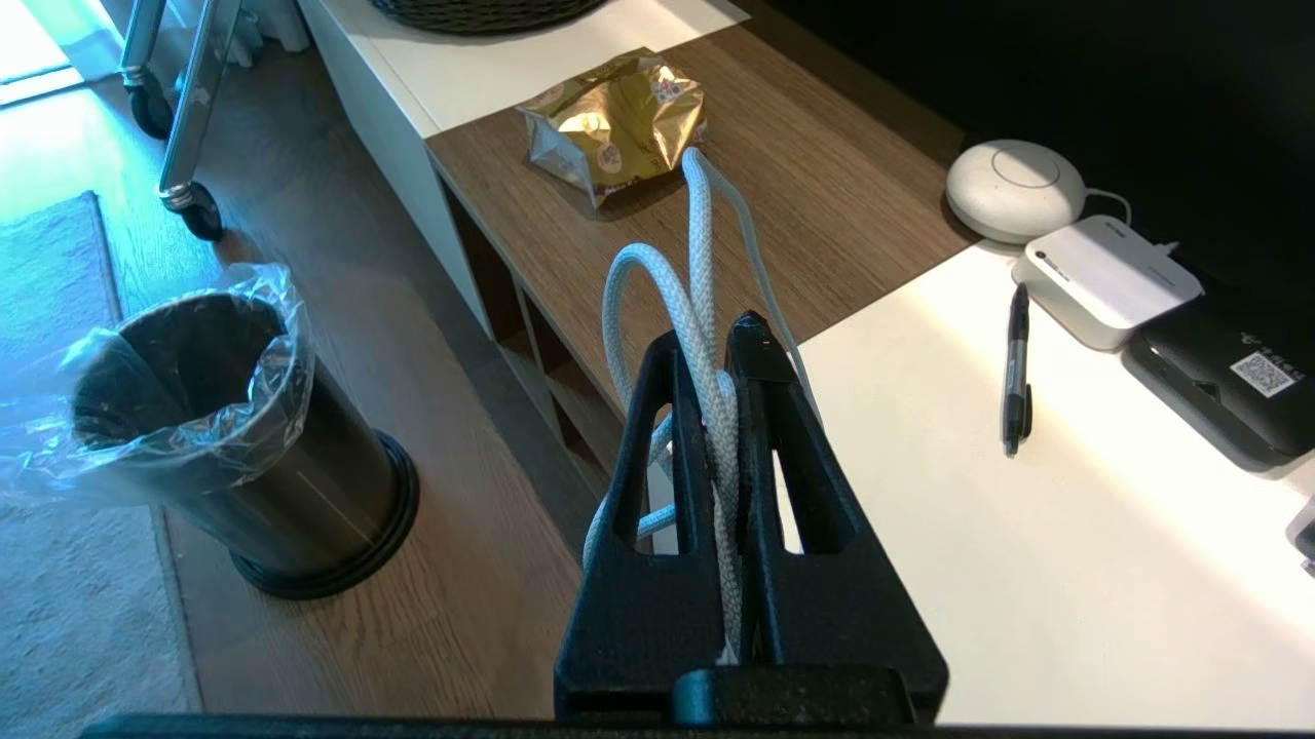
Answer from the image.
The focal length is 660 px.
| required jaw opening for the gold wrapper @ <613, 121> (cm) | 10 |
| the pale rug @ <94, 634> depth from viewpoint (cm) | 75 |
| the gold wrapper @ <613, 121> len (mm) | 151 |
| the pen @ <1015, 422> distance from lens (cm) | 41 |
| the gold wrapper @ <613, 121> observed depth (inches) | 20 |
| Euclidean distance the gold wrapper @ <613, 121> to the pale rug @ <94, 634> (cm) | 82 |
